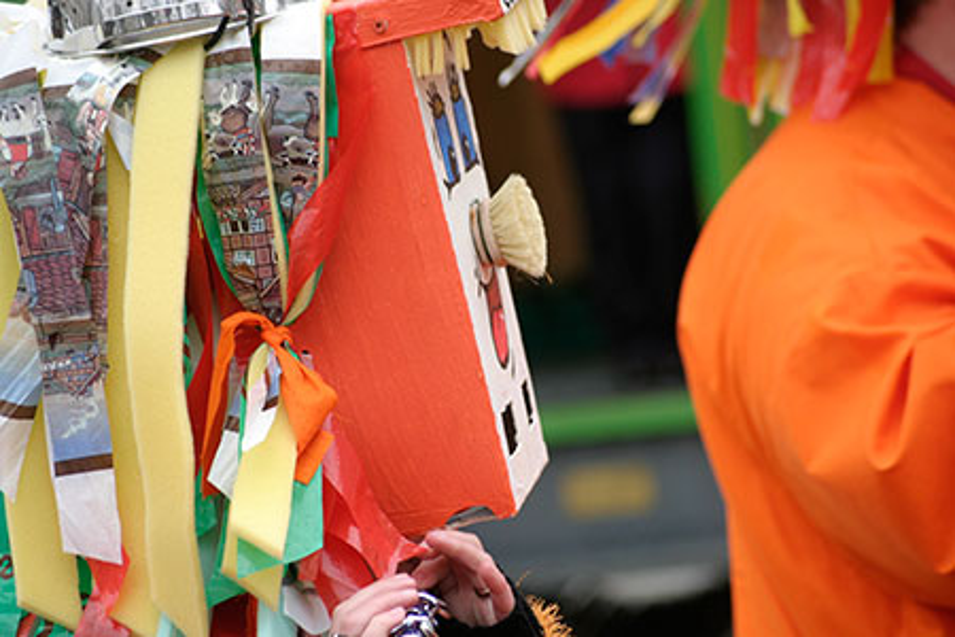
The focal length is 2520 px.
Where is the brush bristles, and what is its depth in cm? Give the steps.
Position in the image: (518, 228)
Endpoints: (508, 179), (535, 277)
Span in pixels = √((535 − 508)² + (277 − 179)²) = 102 px
True span ≈ 8.1 cm
Distance from the camera = focal length × true span ÷ span in pixels = 2520 × 8.1 ÷ 102 = 200.1 cm
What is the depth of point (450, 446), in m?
1.979
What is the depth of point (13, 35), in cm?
194.8
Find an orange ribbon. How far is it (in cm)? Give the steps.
Position in the image: (293, 396)
Endpoints: (230, 317), (313, 476)
Span in pixels = √((313 − 230)² + (476 − 317)²) = 179 px
True span ≈ 13.7 cm
Distance from the camera = focal length × true span ÷ span in pixels = 2520 × 13.7 ÷ 179 = 192.9 cm
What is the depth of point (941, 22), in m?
1.860
